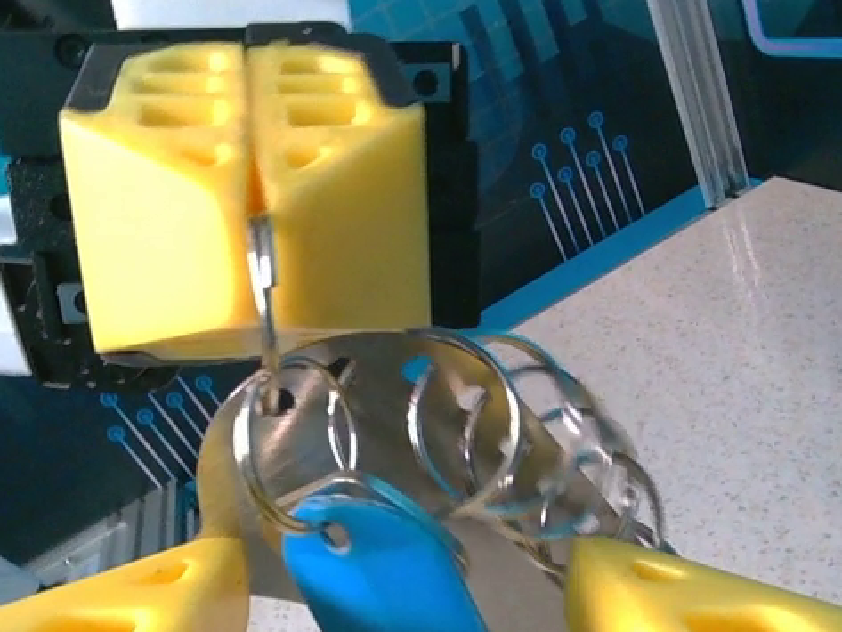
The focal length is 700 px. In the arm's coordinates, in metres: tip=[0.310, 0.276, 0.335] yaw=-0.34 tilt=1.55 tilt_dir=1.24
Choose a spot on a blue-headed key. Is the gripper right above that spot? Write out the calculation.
Blue-headed key: pixel (396, 613)
Where the gripper would land: (404, 572)
Offset right in the image ~ 0.000 m
Offset up in the image ~ -0.009 m
Image right, in the arm's axes = (cos(yaw), sin(yaw)) = (cos(-0.34), sin(-0.34)) = (0.943, -0.333)
Image up, in the arm's axes = (-sin(yaw), cos(yaw)) = (0.333, 0.943)
Move = offset right * image right + offset up * image up = 0.000 * (0.943, -0.333) + (-0.009) * (0.333, 0.943) = (-0.003, -0.008) m
Target = tip + move = (0.310, 0.276) + (-0.003, -0.008) = (0.307, 0.268) m
Length of the move = sqrt((-0.003)**2 + (-0.008)**2) = 0.009 m
Lined up (within 0.02 m)? 0.009 < 0.02, so yes
